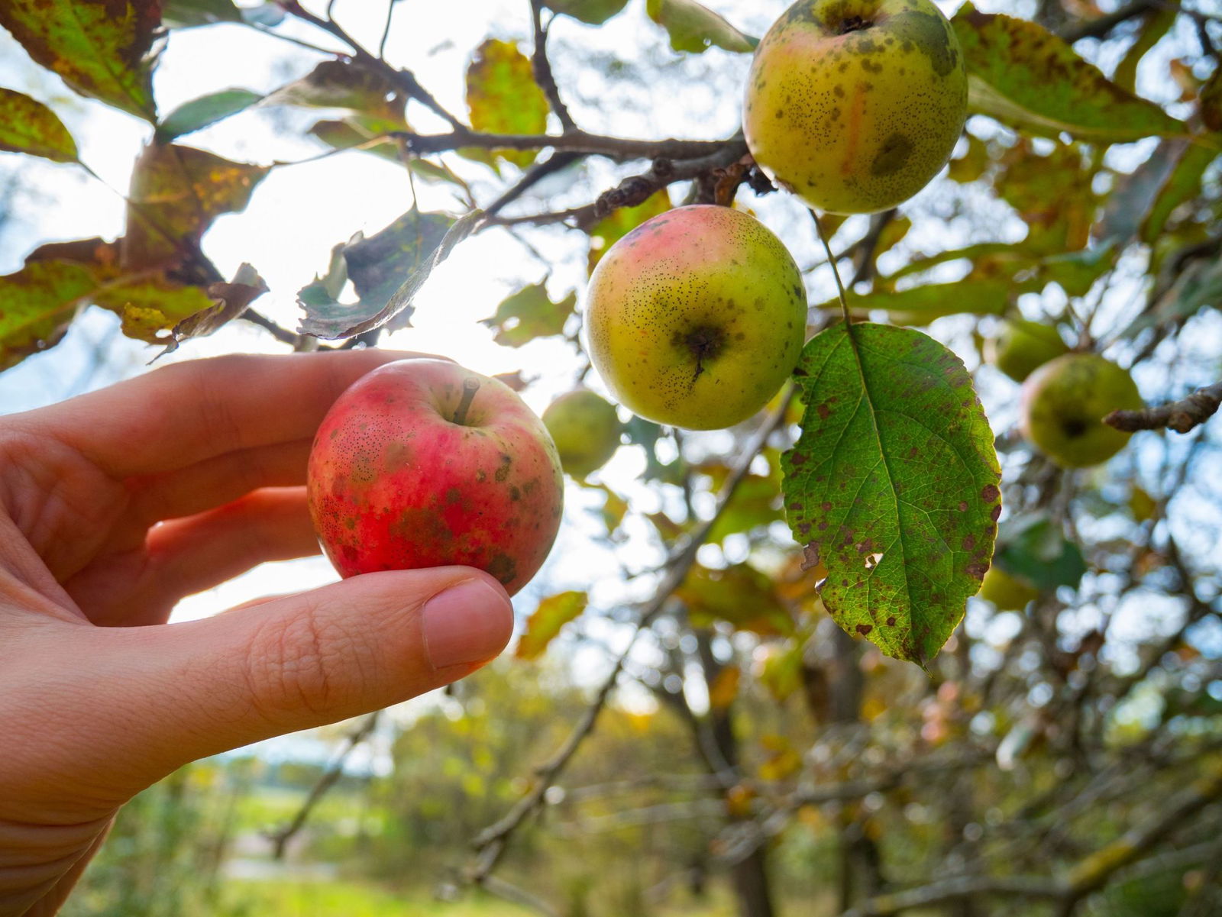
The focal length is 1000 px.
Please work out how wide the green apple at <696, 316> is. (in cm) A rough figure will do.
The green apple at <696, 316> is roughly 5 centimeters across.
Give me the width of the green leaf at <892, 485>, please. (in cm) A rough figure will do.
A grasp on the green leaf at <892, 485> requires a jaw opening of about 5 centimeters.
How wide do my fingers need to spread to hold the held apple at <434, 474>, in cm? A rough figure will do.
The held apple at <434, 474> has a width of 6 centimeters.
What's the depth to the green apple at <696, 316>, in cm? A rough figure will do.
The depth of the green apple at <696, 316> is 23 centimeters.
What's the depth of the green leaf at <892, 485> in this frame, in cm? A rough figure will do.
The estimated depth of the green leaf at <892, 485> from the camera is 24 centimeters.
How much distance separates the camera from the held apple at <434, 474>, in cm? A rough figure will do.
The distance from the camera to the held apple at <434, 474> is 24 centimeters.
